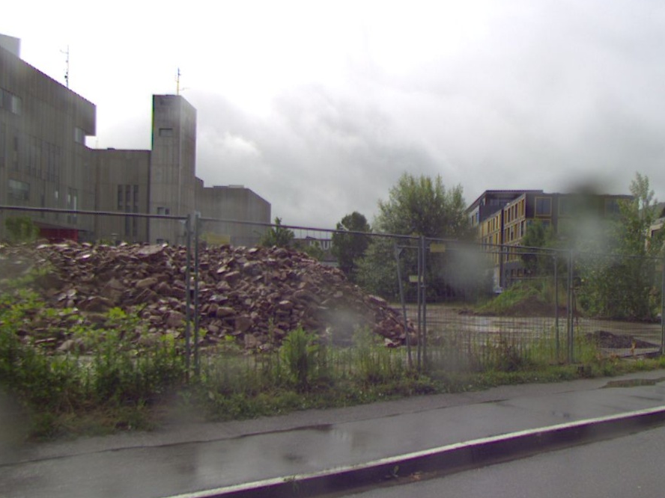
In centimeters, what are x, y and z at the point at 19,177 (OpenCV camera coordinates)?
(-3334, -726, 8153)

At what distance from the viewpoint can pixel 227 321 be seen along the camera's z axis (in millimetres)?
15038

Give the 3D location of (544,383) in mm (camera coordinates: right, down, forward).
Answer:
(3076, 1871, 10571)

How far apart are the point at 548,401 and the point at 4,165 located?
7859 cm

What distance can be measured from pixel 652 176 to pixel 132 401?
29556mm

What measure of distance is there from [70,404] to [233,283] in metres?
9.62

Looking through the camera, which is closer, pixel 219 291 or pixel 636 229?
pixel 219 291

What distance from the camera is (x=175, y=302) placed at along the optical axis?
598 inches

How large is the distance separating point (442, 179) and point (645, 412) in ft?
137

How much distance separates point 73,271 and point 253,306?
389 centimetres

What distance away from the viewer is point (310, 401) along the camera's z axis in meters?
8.30

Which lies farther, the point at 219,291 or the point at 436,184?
the point at 436,184

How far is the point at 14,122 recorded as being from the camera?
8054cm

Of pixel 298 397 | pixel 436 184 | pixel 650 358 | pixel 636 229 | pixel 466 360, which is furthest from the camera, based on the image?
pixel 436 184

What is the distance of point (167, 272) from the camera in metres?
16.4

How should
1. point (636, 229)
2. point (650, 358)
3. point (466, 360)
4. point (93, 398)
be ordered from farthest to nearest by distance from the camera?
1. point (636, 229)
2. point (650, 358)
3. point (466, 360)
4. point (93, 398)

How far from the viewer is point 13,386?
6797 mm

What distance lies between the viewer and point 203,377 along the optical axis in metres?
7.94

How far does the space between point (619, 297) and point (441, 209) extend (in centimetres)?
1870

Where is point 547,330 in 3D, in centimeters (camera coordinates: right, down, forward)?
(354, 129, 1199)

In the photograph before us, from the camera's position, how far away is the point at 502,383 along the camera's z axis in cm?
1035

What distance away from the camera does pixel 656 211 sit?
32373 millimetres

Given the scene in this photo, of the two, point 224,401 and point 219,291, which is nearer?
point 224,401
